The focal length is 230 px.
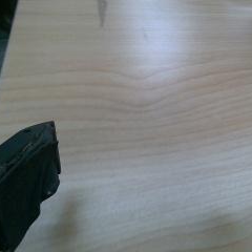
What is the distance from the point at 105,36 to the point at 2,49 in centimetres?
120.0

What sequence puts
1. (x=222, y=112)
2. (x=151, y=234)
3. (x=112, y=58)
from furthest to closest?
(x=112, y=58) > (x=222, y=112) > (x=151, y=234)

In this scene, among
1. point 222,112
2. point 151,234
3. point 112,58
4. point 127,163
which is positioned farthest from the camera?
point 112,58

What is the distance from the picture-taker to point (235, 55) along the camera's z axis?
0.18 m

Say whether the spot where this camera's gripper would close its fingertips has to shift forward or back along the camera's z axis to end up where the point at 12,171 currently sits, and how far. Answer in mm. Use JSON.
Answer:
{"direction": "back", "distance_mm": 48}

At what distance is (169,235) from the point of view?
0.333ft

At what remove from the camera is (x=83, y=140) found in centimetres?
13.0

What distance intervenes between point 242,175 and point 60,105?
11.4 centimetres

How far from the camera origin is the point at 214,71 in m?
0.17

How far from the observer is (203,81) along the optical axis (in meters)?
0.16

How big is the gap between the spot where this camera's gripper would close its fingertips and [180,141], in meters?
0.02

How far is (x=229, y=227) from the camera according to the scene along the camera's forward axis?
0.340ft

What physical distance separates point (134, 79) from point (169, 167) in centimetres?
6.9

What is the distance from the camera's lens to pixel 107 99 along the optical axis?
0.15 m

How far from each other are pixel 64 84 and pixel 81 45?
0.04 meters

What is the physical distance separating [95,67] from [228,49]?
0.11 metres

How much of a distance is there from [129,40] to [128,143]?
9.7 centimetres

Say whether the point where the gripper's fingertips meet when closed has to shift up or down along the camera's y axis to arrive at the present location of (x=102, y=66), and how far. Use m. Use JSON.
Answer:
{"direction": "up", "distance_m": 0.050}

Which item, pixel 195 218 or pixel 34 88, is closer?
pixel 195 218

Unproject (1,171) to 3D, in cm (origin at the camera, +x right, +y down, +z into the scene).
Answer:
(-3.2, 1.2, 6.2)

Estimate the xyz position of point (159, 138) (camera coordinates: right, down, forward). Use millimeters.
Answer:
(20, 7, 132)

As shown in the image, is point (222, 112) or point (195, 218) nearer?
point (195, 218)

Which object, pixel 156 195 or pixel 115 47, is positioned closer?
pixel 156 195

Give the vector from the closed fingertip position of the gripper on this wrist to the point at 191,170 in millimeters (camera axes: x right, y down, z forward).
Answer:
(15, 17, 8)

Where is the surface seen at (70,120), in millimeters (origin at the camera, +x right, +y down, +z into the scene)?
(-32, -3, 138)

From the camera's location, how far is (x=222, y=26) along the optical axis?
0.674 feet

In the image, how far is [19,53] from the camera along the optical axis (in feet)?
0.56
